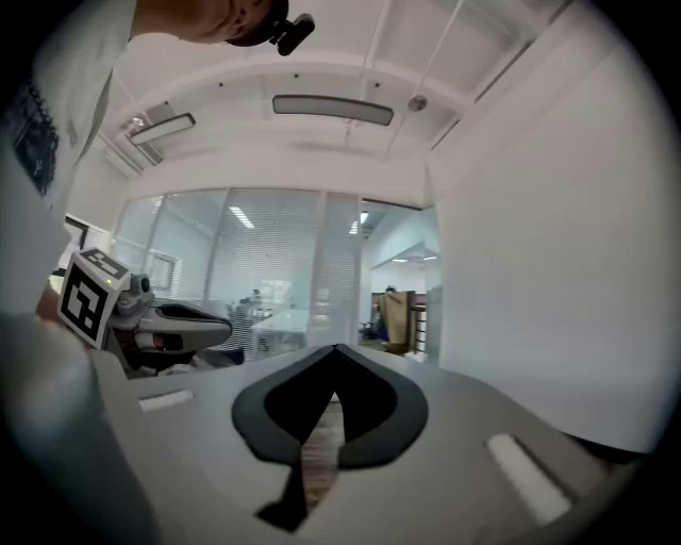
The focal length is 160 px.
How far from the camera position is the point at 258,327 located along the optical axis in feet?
4.253

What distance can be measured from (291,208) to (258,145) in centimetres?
105.6

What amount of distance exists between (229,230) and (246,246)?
0.255 metres

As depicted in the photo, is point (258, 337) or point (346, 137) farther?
point (346, 137)

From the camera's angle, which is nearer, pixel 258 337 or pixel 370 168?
pixel 258 337

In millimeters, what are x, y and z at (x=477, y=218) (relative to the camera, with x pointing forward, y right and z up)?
(1259, 1365, 478)

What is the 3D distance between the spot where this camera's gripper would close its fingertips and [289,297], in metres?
1.393

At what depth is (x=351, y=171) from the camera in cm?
181.8

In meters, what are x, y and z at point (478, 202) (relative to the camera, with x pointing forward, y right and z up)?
(1.233, 1.383, 0.639)

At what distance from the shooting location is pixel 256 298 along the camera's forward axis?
1339mm

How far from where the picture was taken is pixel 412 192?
199.2cm

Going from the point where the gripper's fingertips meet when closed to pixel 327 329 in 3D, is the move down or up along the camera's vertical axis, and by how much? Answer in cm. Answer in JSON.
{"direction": "down", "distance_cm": 52.8}

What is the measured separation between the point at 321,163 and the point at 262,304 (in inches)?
67.58

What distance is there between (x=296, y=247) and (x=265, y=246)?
0.966ft

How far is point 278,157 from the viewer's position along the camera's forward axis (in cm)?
163.4

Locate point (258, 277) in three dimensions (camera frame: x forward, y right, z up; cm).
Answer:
(137.4, -73.4, -9.2)

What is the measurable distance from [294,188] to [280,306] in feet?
4.004

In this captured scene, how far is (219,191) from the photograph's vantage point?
4.639ft

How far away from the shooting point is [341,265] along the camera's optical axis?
5.191 feet

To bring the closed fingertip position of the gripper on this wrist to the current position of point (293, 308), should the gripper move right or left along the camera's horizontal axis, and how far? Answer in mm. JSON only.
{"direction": "left", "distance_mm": 404}

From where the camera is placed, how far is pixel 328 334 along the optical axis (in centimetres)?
143.4

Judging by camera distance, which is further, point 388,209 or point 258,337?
point 388,209

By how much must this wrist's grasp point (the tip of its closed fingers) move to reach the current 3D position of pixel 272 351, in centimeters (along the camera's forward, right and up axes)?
(118.2, -58.3, -70.7)

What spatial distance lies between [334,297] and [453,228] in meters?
1.520

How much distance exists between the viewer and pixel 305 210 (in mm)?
1597
